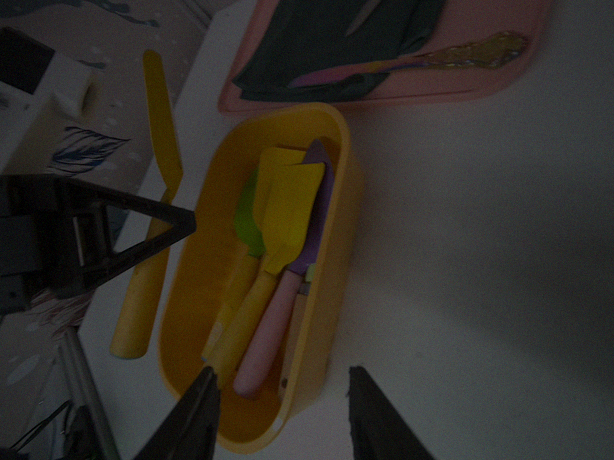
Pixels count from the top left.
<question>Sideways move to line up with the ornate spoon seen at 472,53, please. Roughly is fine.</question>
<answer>6 inches to the right</answer>
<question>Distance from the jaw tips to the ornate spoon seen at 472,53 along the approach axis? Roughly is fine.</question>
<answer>about 7 inches</answer>
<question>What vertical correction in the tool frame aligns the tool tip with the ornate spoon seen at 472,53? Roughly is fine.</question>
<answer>4 inches up</answer>
